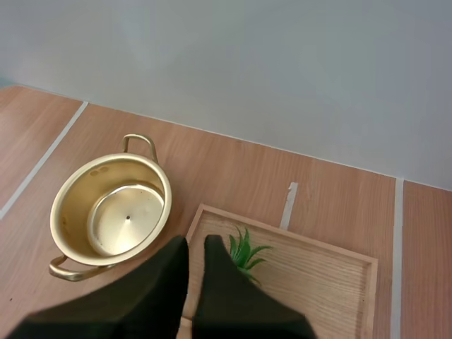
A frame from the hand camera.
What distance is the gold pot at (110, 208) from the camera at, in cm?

Looks like 44.7 centimetres.

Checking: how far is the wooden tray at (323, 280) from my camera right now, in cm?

Around 37.3 centimetres.

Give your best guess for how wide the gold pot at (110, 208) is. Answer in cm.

It's about 16.4 centimetres across.

